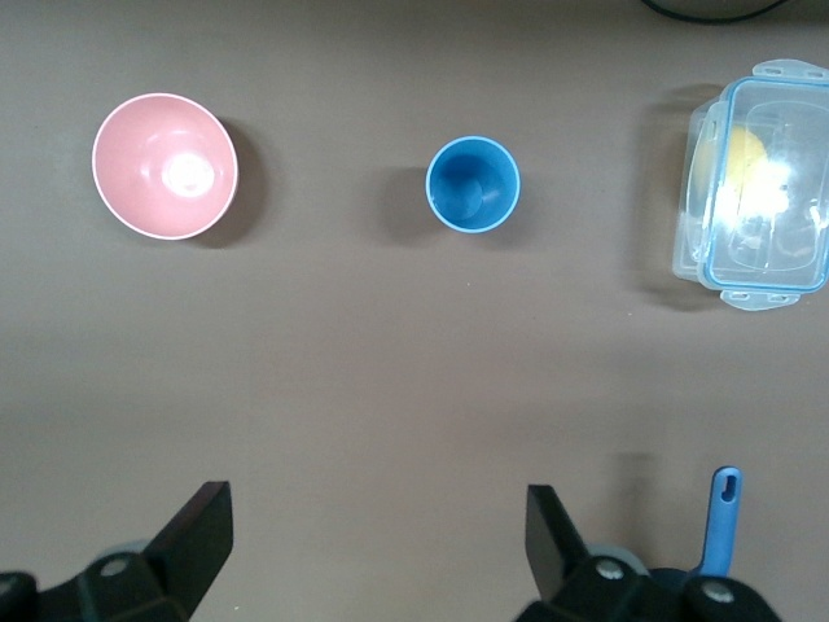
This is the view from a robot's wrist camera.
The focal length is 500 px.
**Question:** What's the z-distance of the pink bowl from the camera, in mm?
**Answer:** 509 mm

**Question:** how wide would u say the pink bowl is
(in mm)
**Answer:** 135 mm

